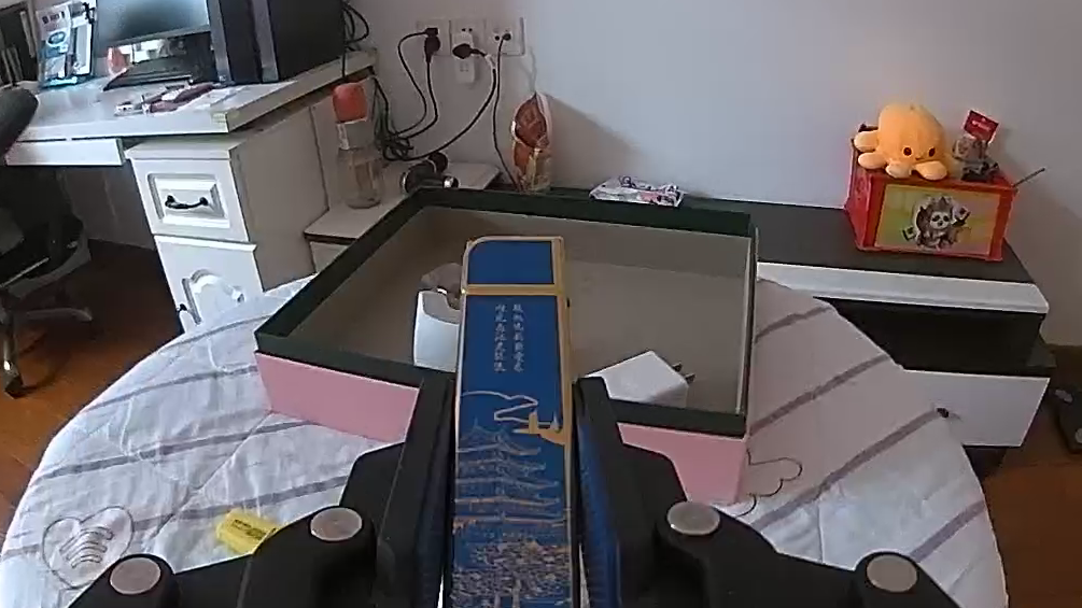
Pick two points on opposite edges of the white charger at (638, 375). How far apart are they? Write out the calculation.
Real span ≈ 5.2 cm
Edges: (593, 372), (686, 380)
Span in the image = √((686 − 593)² + (380 − 372)²) = 93 px
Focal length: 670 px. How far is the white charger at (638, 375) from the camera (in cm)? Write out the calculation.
Distance from the camera = focal length × real span / span in the image = 670 × 5.2 / 93 = 37.5 cm
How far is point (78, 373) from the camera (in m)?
1.571
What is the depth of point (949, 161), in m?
1.053
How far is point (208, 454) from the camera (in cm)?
35.0
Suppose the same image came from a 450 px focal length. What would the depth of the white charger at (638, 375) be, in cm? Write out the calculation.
Distance from the camera = focal length × real span / span in the image = 450 × 5.2 / 93 = 25.2 cm
